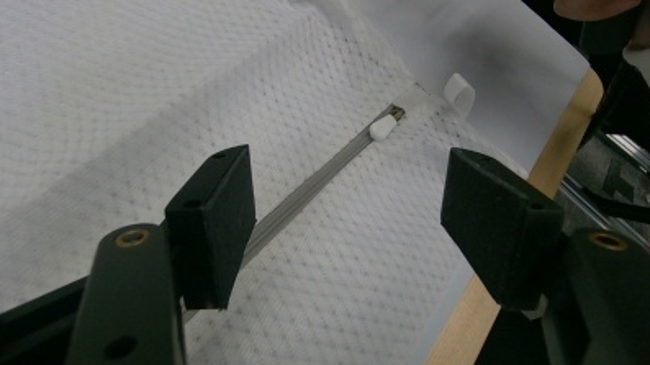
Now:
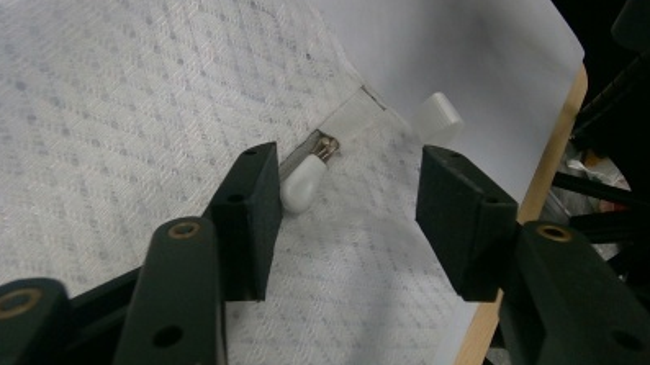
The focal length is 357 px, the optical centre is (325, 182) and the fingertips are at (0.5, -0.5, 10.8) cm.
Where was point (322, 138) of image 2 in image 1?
[394, 108]
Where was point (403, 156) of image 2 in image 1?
[444, 119]
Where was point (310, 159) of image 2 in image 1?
[389, 116]
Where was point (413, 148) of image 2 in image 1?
[450, 114]
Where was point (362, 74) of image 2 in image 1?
[415, 75]
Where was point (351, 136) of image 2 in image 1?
[411, 108]
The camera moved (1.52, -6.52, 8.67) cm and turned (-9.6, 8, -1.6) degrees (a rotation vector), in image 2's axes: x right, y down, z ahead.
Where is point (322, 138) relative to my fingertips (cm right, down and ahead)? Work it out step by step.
In image 1: (394, 108)
Lens distortion: small
Corrected for the turn = (394, 108) rotated by (9.6, -8, 1.6) degrees = (348, 46)
Shift in y = 46 - 138 = -92 px
Pixels from centre = 46 - 182 = -136 px
Depth = (focal length * move down - pixels from centre * move ahead) / shift = (357 * (-6.52) - (-136) * 8.67) / (-92) = (-2327.64 - (-1179.12)) / (-92) = -1148.52 / (-92) = 12.5 cm
Right of the camera = (x - centre x) * depth / focal length = (322 - 325) * 12.5 / 357 = -0.1 cm
Down from the camera = (y - centre y) * depth / focal length = (138 - 182) * 12.5 / 357 = -1.5 cm
Offset = (right, down, depth) - fingertips = (-0.1, -1.5, 12.5) - (0.5, -0.5, 10.8) = (-0.6, -1.0, 1.7) cm
Between the fingers? no
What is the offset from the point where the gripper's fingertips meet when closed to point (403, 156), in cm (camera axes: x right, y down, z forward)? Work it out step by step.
In image 1: (444, 119)
Lens distortion: small
Corrected for the turn = (444, 119) rotated by (9.6, -8, 1.6) degrees = (397, 61)
Shift in y = 61 - 156 = -95 px
Pixels from centre = 61 - 182 = -121 px
Depth = (focal length * move down - pixels from centre * move ahead) / shift = (357 * (-6.52) - (-121) * 8.67) / (-95) = (-2327.64 - (-1049.07)) / (-95) = -1278.57 / (-95) = 13.5 cm
Right of the camera = (x - centre x) * depth / focal length = (403 - 325) * 13.5 / 357 = 2.9 cm
Down from the camera = (y - centre y) * depth / focal length = (156 - 182) * 13.5 / 357 = -1.0 cm
Offset = (right, down, depth) - fingertips = (2.9, -1.0, 13.5) - (0.5, -0.5, 10.8) = (2.4, -0.5, 2.7) cm
Between the fingers? no
